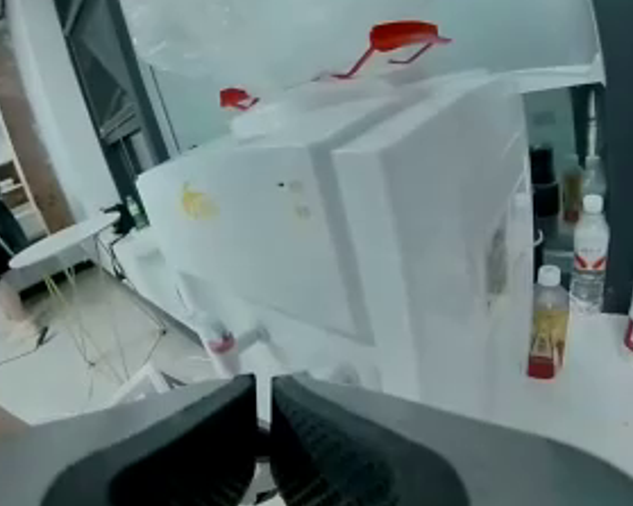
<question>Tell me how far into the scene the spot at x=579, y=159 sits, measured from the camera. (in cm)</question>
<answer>85.4 cm</answer>
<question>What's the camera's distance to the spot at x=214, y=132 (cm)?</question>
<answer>136.3 cm</answer>
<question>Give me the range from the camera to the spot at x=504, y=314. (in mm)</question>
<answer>322 mm</answer>
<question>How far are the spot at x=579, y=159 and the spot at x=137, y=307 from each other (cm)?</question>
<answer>250.7 cm</answer>
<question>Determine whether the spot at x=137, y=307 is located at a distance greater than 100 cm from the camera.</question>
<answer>Yes</answer>
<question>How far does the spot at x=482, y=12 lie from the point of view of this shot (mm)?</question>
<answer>584 mm</answer>
